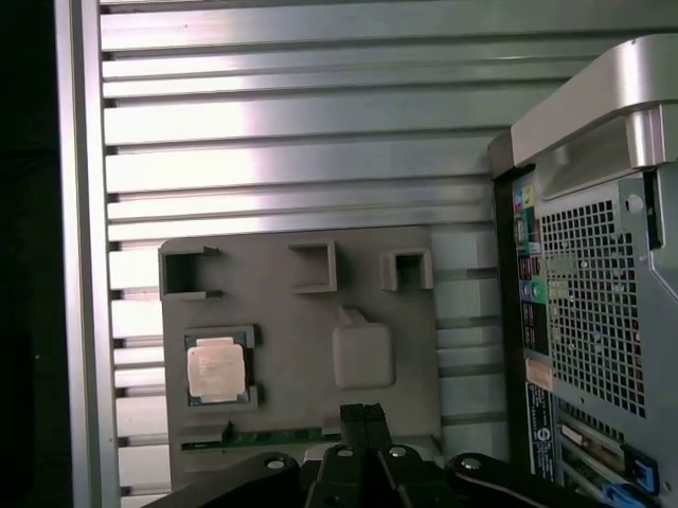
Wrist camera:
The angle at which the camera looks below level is 87°.
